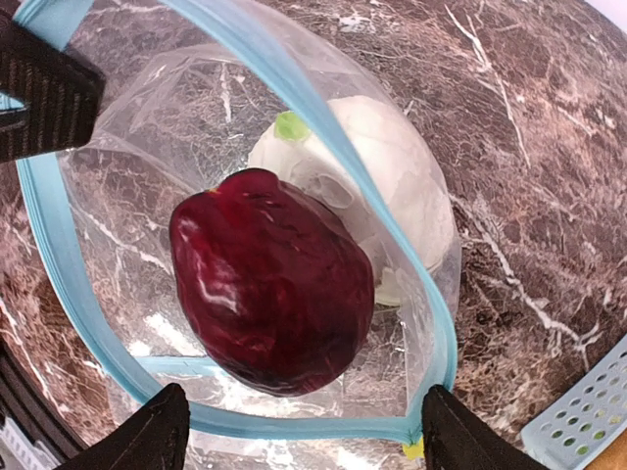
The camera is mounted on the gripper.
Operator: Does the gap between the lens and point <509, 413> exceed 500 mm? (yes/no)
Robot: no
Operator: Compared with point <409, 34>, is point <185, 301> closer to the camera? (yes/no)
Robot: yes
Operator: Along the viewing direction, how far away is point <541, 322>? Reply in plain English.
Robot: From the lens, point <541, 322> is about 203 mm away.
